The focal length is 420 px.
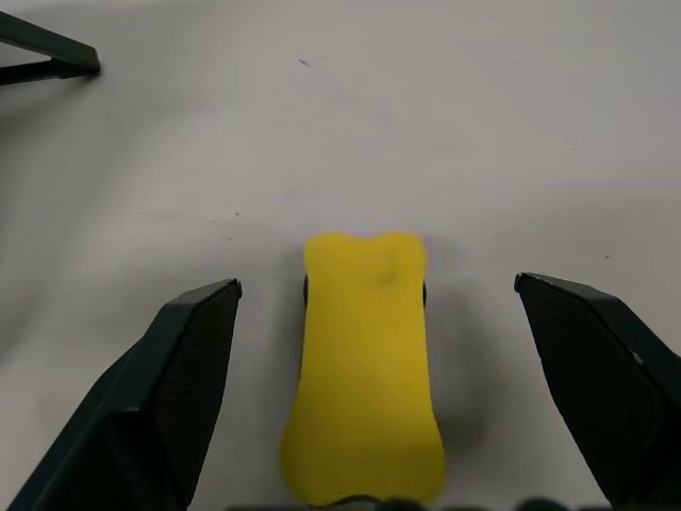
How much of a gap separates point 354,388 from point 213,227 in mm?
73

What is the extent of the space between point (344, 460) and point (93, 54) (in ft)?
0.61

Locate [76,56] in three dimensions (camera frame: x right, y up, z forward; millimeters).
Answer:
(-102, 78, 164)

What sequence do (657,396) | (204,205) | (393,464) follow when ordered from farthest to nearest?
(204,205)
(393,464)
(657,396)

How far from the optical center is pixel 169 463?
64 millimetres

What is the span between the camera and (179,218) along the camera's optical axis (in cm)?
14.0

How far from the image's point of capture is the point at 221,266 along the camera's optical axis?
131mm

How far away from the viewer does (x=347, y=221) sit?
0.445 feet

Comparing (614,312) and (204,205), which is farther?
(204,205)

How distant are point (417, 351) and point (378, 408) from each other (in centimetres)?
1.8

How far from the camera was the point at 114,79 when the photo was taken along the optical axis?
6.95 inches

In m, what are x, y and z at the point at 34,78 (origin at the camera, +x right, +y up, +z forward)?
(-0.129, 0.076, 0.179)

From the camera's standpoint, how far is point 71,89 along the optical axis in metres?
0.18

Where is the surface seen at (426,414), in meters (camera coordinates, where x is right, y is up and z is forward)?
(0.020, -0.035, 0.092)

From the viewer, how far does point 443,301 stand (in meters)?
0.12

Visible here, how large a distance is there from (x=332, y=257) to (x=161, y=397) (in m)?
0.06

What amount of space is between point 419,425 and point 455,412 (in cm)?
2.1

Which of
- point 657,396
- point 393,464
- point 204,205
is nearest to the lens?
point 657,396

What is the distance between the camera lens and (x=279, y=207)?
14.0cm

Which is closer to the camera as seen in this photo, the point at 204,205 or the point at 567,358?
the point at 567,358

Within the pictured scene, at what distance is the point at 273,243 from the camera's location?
13.4cm

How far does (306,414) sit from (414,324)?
0.03 metres

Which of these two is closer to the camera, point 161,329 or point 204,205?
point 161,329
